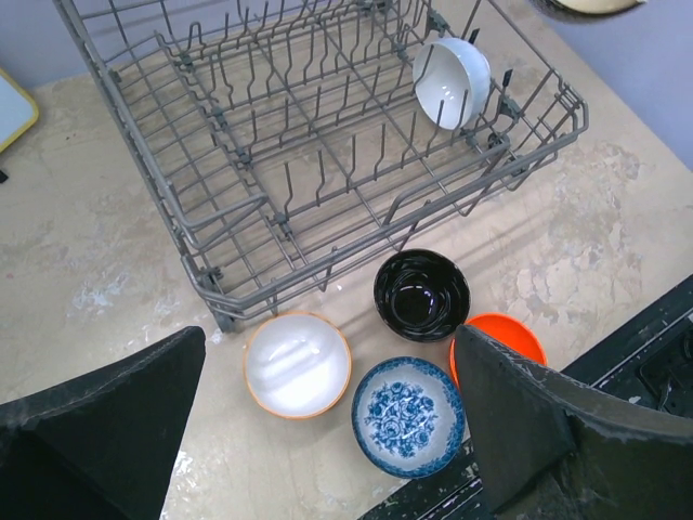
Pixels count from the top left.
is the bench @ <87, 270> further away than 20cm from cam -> yes
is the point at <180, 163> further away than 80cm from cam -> no
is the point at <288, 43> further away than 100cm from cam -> no
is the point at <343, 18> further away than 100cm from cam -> no
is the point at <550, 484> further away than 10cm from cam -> no
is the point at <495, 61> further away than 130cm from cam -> no
